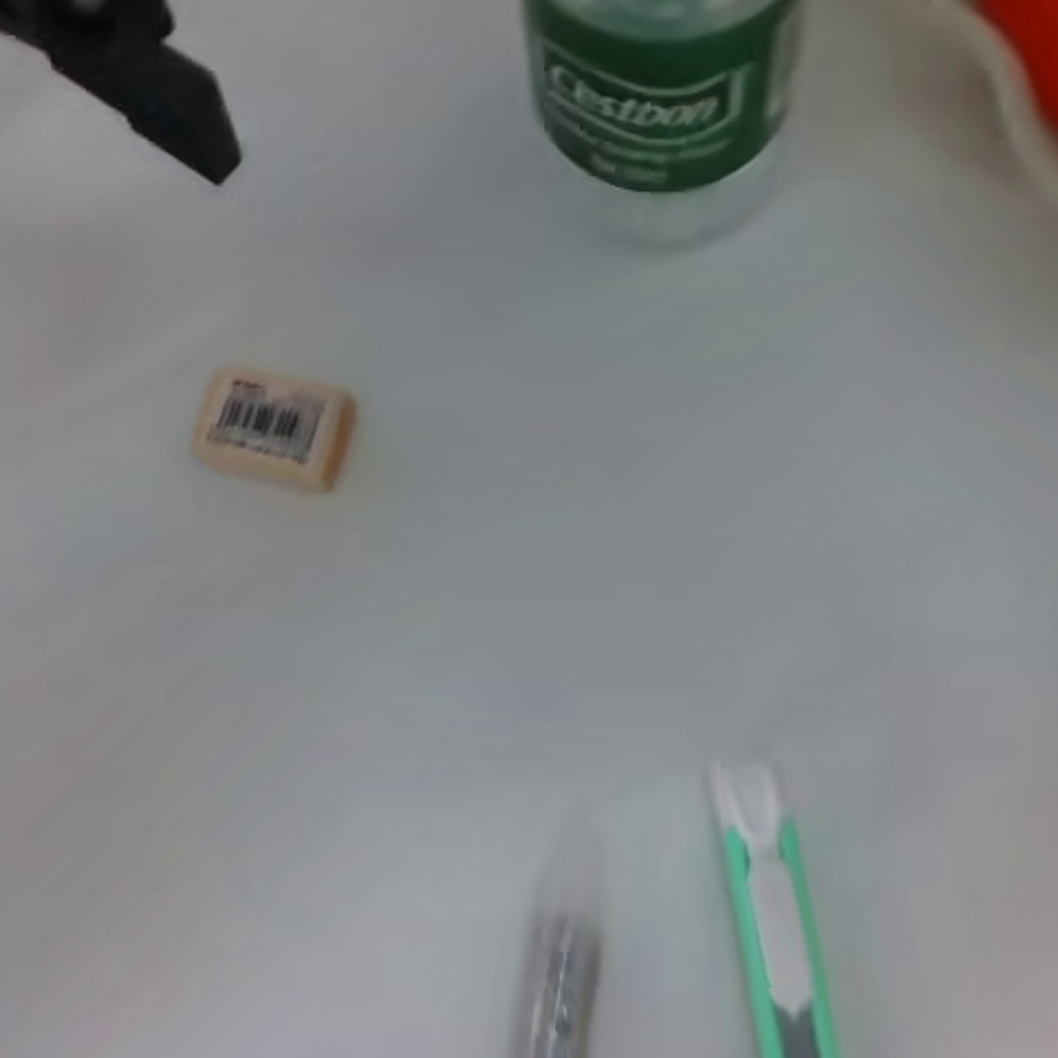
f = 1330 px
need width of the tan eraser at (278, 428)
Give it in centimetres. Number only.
2.3
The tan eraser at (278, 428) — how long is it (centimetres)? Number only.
3.3
